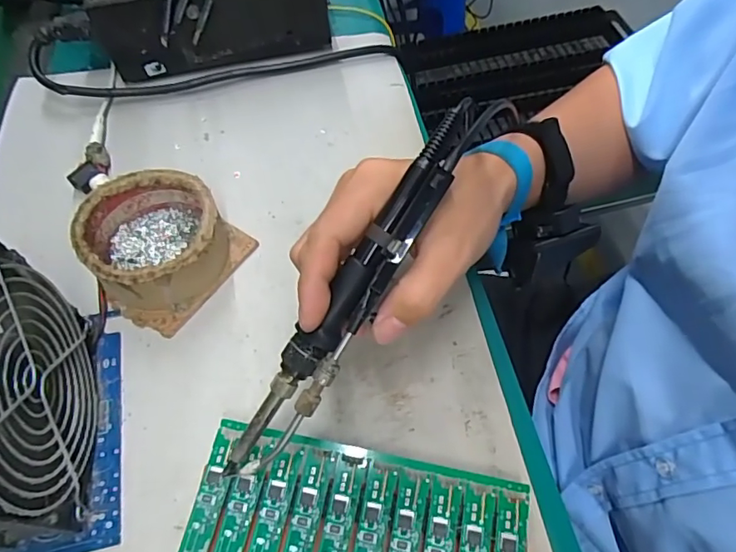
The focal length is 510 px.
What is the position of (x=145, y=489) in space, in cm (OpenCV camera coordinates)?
(-12.0, 11.6, 27.8)

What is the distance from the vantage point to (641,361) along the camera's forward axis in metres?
0.359

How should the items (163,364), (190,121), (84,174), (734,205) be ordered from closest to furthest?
(734,205) → (163,364) → (84,174) → (190,121)

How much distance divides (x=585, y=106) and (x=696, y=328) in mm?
172

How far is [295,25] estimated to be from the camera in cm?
41.8

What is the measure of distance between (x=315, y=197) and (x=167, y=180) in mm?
101

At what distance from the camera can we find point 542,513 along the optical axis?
0.273 metres

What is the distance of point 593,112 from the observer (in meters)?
0.369

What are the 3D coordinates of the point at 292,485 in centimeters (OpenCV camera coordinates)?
(-3.9, 10.8, 26.6)

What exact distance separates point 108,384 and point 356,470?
0.156m

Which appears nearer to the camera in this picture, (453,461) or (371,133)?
(453,461)

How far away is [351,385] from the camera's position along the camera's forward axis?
0.305 meters

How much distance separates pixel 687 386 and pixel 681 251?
0.278ft

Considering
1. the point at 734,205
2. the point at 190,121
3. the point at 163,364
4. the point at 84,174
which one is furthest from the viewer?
the point at 190,121

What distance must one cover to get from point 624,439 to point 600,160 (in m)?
0.201

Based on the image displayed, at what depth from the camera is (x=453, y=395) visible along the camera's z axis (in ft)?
0.988

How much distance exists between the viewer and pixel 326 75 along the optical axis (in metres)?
0.434

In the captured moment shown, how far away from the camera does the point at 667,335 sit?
34.2 centimetres

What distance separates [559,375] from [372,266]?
302 mm

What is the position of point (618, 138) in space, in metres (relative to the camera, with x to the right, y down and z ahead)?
(0.179, -0.098, 0.367)

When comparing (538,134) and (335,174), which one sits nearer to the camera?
(538,134)

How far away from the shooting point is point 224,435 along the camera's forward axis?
278 mm

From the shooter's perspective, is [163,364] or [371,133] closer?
[163,364]
